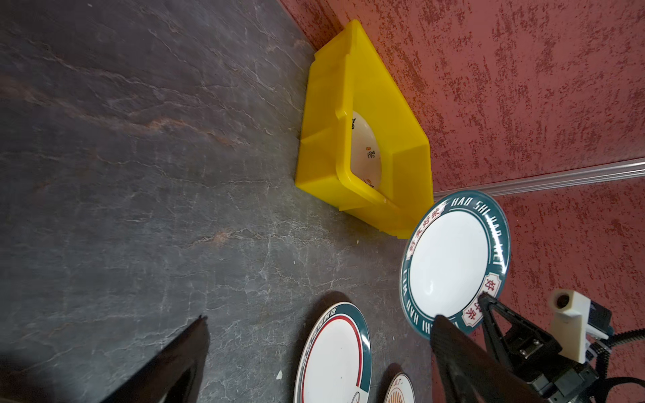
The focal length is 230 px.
**Question:** Depth to the spot at [536, 132], please.
[A] 543 mm [B] 980 mm
**Answer:** A

**Question:** Which is nearer in depth, the spot at [495, 389] or the spot at [492, 241]?
[A] the spot at [492, 241] [B] the spot at [495, 389]
**Answer:** B

**Question:** Can you tell me whether the spot at [380, 344] or the spot at [113, 311] is closer to the camera?
[A] the spot at [380, 344] [B] the spot at [113, 311]
**Answer:** B

**Question:** At what distance from the camera does the spot at [342, 253] appear?
[A] 791 mm [B] 398 mm
**Answer:** B

**Question:** What depth does the camera see the spot at [333, 105] at?
[A] 212 mm [B] 149 mm [C] 303 mm [D] 104 mm
**Answer:** C

